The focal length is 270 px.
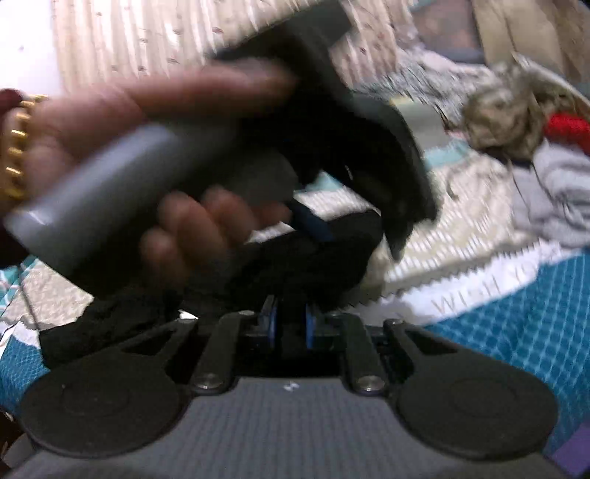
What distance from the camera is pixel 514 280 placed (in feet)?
0.607

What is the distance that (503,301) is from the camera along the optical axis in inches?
6.87

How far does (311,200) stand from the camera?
47.0 centimetres

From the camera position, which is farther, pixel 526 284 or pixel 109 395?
pixel 526 284

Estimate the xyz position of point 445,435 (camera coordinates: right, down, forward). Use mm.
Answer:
(28, 37, 35)

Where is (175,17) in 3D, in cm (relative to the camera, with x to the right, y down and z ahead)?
(-61.4, -114.4, 99.8)

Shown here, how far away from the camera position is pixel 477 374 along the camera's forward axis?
0.051 meters

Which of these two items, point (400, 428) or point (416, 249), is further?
point (416, 249)

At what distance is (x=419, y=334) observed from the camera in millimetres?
78

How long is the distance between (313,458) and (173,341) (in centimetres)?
5.5

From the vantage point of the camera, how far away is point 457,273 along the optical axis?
0.222 metres

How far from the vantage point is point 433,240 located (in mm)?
278

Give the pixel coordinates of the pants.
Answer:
(325, 258)

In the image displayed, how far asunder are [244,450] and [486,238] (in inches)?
11.72

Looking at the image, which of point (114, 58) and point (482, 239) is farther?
point (114, 58)

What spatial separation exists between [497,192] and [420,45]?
3.705 ft

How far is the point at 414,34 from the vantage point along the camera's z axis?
96.4cm

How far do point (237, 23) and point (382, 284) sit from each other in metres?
1.383
